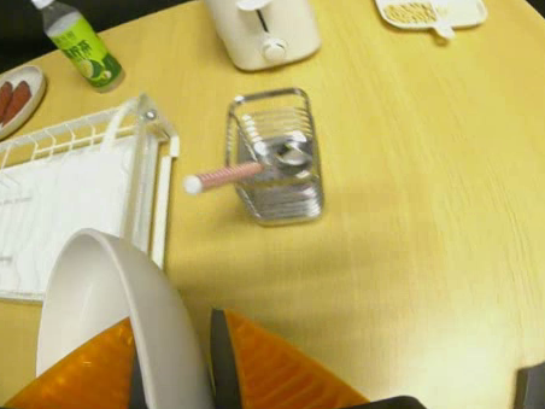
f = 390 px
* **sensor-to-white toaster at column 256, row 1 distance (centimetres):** 37
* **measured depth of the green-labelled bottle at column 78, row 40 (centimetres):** 45
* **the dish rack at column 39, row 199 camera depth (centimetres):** 46
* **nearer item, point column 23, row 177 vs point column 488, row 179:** point column 488, row 179
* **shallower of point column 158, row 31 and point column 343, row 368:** point column 343, row 368
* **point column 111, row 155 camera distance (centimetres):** 47
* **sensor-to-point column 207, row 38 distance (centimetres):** 56
